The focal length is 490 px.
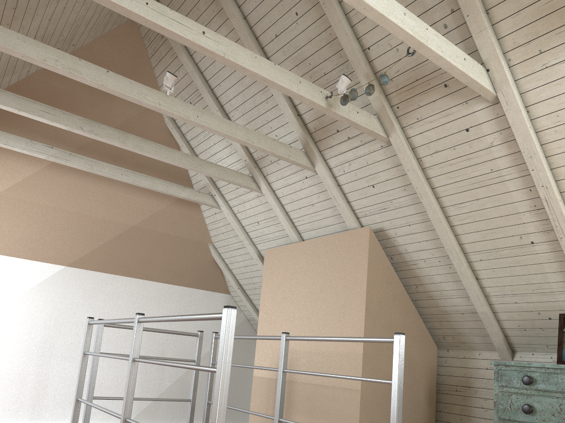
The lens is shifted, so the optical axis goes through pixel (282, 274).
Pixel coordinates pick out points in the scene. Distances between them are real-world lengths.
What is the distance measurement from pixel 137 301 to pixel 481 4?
3.46 meters

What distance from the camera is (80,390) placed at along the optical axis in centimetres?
266

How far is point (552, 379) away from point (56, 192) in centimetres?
348

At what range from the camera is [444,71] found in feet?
7.25

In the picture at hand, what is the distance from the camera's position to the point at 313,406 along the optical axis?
313cm

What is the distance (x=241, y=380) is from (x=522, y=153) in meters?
3.52

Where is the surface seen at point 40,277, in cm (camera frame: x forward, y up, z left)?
(390, -2, 195)

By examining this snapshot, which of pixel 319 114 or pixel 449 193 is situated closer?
pixel 449 193

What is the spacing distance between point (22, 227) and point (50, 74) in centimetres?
116

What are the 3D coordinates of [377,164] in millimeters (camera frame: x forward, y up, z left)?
(2770, 626, -543)

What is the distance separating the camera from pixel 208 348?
15.5 ft

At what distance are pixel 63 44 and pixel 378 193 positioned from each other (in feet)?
7.18

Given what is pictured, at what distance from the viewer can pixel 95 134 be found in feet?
9.33

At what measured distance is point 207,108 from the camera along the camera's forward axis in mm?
3417

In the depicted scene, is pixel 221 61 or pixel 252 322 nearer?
pixel 221 61

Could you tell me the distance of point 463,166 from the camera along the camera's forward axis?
243cm

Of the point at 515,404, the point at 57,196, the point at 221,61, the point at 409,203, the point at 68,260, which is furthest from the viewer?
the point at 68,260

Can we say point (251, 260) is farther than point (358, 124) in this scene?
Yes

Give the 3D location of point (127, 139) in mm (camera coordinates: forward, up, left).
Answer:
(2957, 827, 947)

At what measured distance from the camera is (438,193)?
262 cm

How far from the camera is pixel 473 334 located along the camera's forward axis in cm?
310

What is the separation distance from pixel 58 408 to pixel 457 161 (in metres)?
3.46

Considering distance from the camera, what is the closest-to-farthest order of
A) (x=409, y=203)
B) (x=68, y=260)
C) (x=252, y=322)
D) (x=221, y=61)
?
(x=221, y=61), (x=409, y=203), (x=68, y=260), (x=252, y=322)
